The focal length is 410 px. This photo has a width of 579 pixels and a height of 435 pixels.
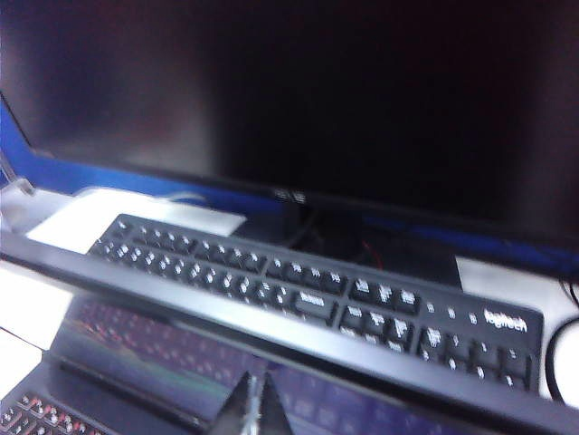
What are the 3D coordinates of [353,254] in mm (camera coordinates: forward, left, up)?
(398, -57, -37)

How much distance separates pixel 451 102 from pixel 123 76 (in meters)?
0.24

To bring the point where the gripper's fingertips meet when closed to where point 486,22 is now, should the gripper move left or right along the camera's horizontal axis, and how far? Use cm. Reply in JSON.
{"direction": "right", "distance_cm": 9.9}

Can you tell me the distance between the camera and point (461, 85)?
215 millimetres

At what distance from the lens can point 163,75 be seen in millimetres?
298

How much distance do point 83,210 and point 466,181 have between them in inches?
20.84

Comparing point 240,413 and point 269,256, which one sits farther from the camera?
point 269,256

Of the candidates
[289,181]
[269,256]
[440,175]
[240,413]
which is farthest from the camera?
[269,256]

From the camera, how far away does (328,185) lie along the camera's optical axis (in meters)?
0.30

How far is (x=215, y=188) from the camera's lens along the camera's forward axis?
35.0 centimetres

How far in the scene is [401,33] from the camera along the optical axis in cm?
21.2

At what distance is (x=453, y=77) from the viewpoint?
21.4 centimetres

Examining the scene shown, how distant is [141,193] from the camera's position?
61.6cm

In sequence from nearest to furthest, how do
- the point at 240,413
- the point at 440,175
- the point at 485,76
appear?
the point at 240,413 < the point at 485,76 < the point at 440,175

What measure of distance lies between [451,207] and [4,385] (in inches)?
15.90

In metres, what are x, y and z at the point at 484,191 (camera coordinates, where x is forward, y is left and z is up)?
(0.247, -0.113, 0.015)

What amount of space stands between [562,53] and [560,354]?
0.26 metres

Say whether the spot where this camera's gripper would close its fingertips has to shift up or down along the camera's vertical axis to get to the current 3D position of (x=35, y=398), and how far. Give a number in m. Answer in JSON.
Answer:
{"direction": "down", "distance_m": 0.112}

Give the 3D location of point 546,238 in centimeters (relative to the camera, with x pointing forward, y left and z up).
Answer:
(24.9, -15.2, -1.4)

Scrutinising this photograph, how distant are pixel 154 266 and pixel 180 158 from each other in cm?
13.1

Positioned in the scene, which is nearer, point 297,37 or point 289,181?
point 297,37

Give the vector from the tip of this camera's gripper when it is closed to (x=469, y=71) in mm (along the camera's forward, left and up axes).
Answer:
(113, -98, 110)

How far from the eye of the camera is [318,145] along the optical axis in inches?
10.91

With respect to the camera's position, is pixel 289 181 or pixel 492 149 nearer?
pixel 492 149

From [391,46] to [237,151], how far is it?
5.52 inches

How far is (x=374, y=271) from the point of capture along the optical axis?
14.36 inches

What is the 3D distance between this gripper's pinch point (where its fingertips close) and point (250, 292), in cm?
28.4
